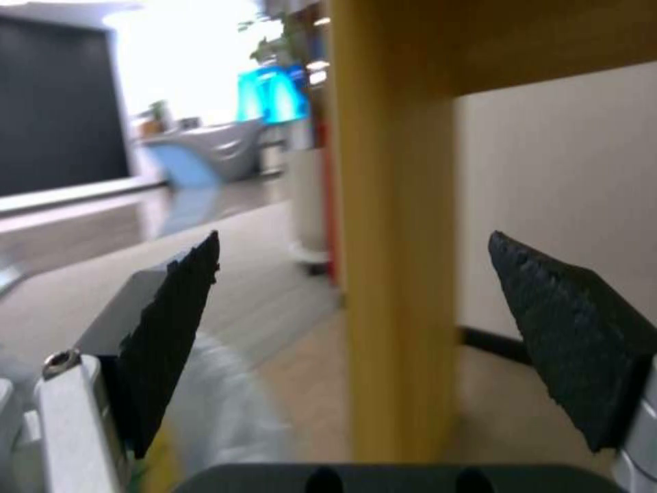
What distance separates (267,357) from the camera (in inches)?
40.59

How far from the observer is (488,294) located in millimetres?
915

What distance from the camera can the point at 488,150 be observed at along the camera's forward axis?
84.2 centimetres

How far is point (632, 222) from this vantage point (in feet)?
2.324

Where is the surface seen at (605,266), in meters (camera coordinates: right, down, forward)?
(0.617, 0.041, 0.747)

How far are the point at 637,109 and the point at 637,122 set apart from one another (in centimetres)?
2.0

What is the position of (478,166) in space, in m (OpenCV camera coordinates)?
(0.383, -0.147, 0.864)

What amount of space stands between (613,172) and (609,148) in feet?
0.135

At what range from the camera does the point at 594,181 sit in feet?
2.403

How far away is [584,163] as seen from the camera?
2.412 feet

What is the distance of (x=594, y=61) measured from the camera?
467 mm

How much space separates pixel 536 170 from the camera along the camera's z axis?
0.790 m

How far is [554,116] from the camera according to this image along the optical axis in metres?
0.748

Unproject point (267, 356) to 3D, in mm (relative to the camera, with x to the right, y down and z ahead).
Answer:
(-196, 263, 1031)

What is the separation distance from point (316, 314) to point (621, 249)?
2.803 feet

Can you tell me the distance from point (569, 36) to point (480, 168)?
1.405 feet

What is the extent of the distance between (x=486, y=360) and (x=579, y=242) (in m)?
0.329

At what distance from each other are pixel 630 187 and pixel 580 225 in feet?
0.337
